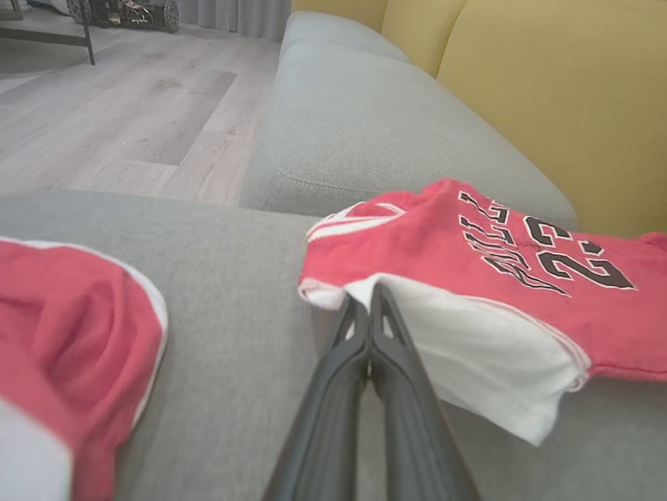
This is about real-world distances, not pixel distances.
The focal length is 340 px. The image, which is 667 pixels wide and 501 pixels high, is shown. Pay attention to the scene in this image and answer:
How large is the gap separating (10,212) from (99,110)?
1.318m

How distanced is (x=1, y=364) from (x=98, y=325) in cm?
3.8

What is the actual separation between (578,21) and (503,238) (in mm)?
722

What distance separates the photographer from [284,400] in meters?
0.170

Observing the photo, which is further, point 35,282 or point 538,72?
point 538,72

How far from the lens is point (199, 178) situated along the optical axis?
1.080 metres

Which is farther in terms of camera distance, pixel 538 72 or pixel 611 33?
pixel 538 72

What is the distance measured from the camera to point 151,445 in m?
0.148

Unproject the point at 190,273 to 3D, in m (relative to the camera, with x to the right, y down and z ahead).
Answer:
(-0.095, 0.016, 0.237)

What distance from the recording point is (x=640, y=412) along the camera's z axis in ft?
0.609

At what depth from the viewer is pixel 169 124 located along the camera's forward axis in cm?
134.9

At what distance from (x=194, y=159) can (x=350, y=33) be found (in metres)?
1.065

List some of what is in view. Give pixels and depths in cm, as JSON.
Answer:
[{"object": "yellow back cushions", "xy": [617, 104], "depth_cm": 55.0}]

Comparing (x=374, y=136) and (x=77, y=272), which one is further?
(x=374, y=136)

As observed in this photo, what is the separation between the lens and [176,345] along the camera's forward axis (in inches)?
7.47

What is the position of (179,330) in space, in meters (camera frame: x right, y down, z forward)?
(-0.086, 0.046, 0.198)

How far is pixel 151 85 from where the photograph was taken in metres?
1.647

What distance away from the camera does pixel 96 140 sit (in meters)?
1.148
